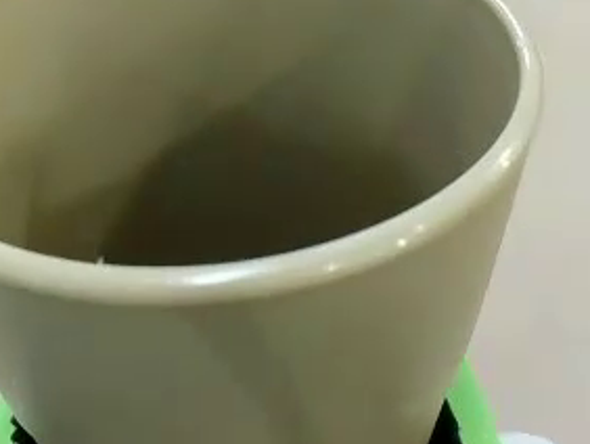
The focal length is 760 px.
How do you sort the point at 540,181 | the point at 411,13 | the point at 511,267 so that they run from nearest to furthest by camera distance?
1. the point at 411,13
2. the point at 511,267
3. the point at 540,181

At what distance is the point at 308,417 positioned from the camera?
83 millimetres

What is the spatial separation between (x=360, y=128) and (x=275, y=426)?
6.3cm

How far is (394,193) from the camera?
0.13 metres

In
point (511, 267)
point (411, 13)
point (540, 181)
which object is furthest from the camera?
point (540, 181)

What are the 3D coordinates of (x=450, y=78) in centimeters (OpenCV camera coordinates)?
(2.3, -2.1, 10.9)

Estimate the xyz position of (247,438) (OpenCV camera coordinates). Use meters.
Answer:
(-0.005, 0.024, 0.083)

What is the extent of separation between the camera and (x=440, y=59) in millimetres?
111

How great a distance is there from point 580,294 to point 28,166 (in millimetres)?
213

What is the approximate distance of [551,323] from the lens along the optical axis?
258 mm

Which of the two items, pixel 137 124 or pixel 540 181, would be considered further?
pixel 540 181

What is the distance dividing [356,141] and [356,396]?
59mm

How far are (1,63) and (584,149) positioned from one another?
282mm

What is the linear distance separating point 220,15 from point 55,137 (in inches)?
1.36

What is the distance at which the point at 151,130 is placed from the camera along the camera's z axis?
0.13 metres

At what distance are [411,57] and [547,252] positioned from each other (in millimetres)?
188

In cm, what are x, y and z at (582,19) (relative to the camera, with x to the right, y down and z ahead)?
(17.2, -11.5, 41.6)

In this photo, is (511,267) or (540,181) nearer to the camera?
(511,267)

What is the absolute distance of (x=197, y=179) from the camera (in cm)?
14.3

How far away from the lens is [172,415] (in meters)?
0.08

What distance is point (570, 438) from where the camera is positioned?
22.4 centimetres

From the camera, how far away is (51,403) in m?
0.08

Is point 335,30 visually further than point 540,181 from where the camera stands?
No
